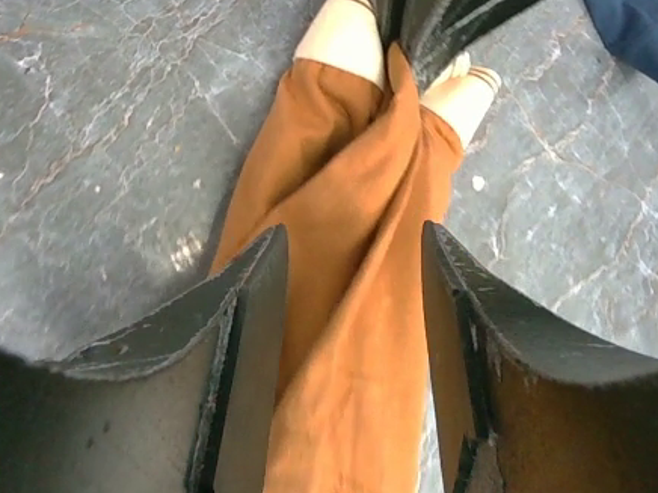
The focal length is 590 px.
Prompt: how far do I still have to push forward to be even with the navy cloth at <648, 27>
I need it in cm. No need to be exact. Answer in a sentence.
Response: Along the gripper's pointing direction, the navy cloth at <648, 27> lies ahead of the fingertips by 21 cm.

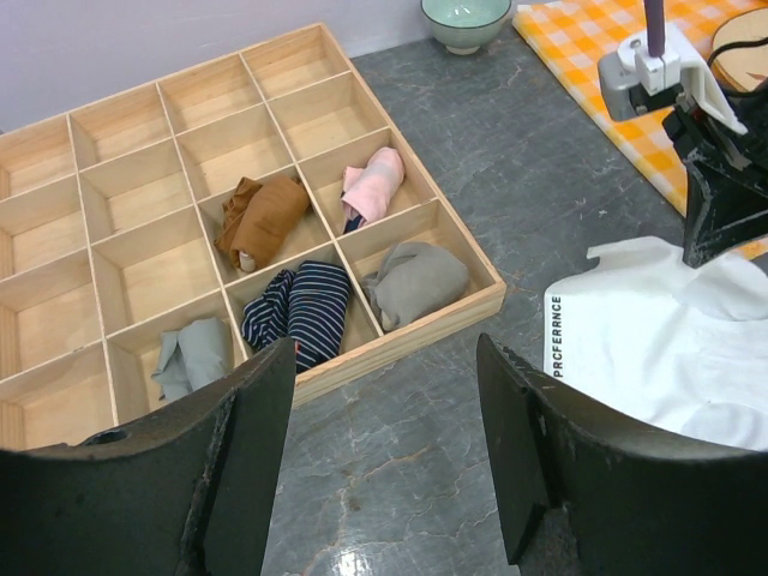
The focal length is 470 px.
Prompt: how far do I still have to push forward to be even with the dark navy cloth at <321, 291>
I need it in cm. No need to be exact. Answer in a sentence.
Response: Along the gripper's pointing direction, the dark navy cloth at <321, 291> lies ahead of the fingertips by 18 cm.

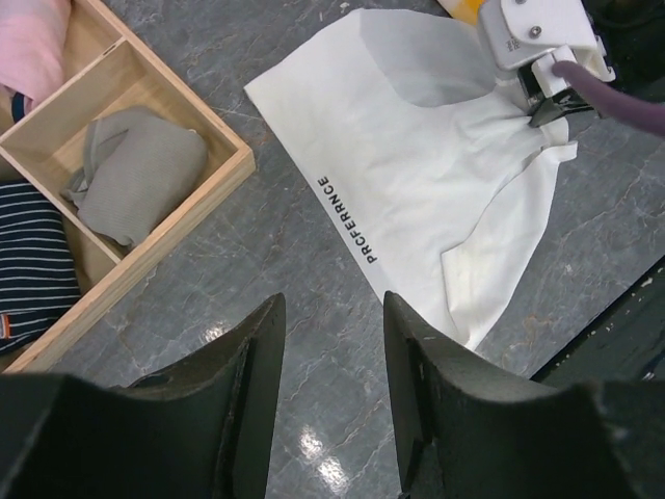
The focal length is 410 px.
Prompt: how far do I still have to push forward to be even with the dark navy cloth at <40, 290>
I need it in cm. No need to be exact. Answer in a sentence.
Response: Along the gripper's pointing direction, the dark navy cloth at <40, 290> lies ahead of the fingertips by 6 cm.

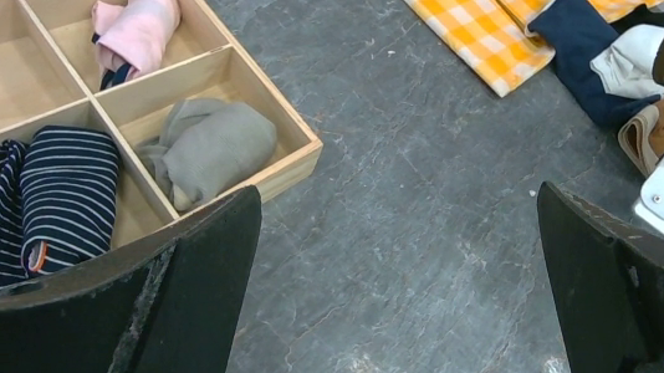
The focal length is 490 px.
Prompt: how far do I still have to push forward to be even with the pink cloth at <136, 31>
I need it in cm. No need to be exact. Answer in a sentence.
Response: Along the gripper's pointing direction, the pink cloth at <136, 31> lies ahead of the fingertips by 22 cm.

